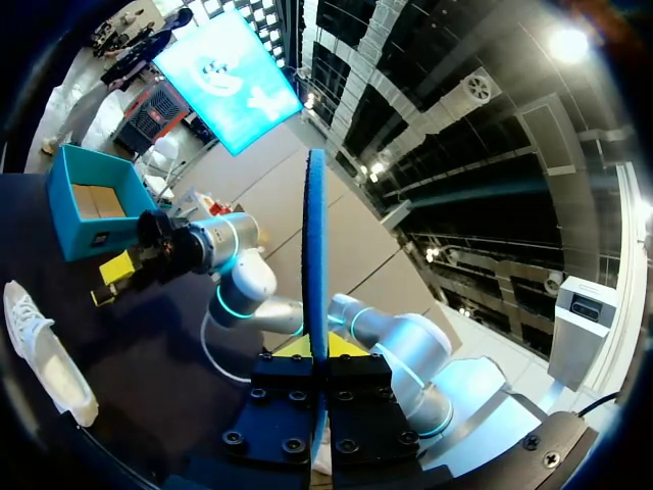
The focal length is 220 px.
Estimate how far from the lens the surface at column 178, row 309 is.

About 57.2 centimetres

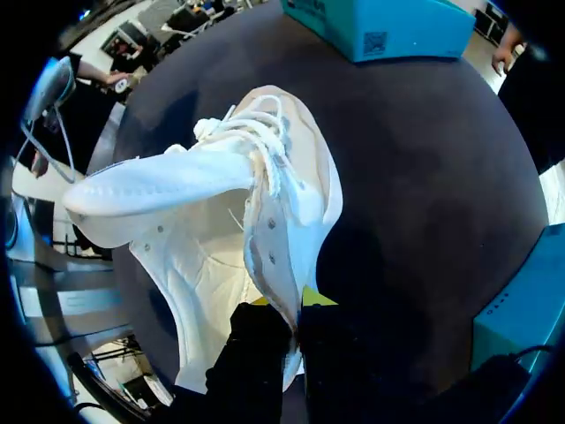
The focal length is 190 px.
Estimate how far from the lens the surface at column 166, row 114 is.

About 28.5 centimetres

